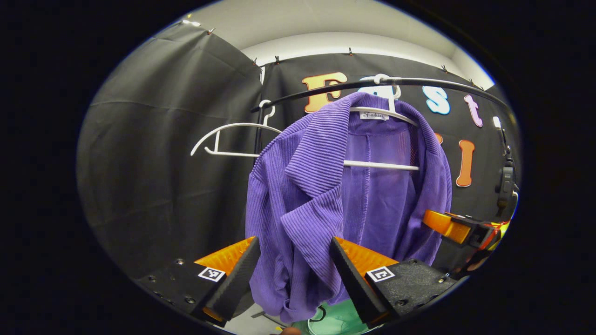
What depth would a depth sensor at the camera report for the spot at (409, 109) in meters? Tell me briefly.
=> Approximately 0.173 m.
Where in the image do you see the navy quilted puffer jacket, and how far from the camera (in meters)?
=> I can't answer that: there isn't a navy quilted puffer jacket in the photo.
